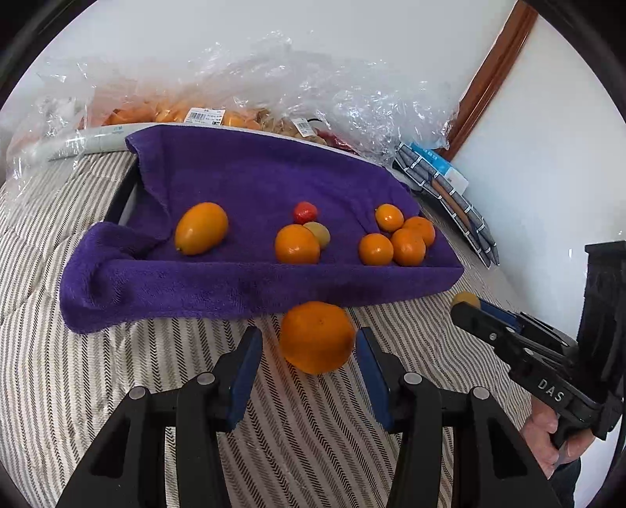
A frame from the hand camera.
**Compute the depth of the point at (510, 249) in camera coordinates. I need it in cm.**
47.2 centimetres

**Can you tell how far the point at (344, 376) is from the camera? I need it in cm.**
14.4 centimetres

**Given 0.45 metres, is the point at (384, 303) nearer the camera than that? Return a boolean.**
true

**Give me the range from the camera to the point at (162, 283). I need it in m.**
0.107 metres

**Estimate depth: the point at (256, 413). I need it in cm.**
11.1 centimetres

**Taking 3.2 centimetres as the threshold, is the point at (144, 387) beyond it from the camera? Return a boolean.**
true

